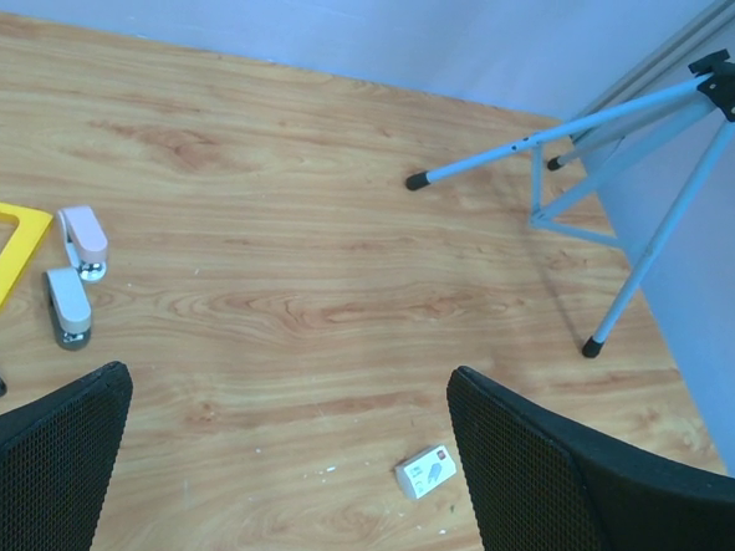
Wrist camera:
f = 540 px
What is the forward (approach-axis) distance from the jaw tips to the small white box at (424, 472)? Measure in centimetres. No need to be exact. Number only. 12
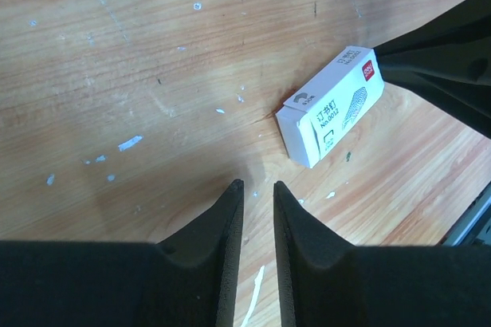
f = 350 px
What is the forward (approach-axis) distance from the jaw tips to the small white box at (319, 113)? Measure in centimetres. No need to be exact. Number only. 3
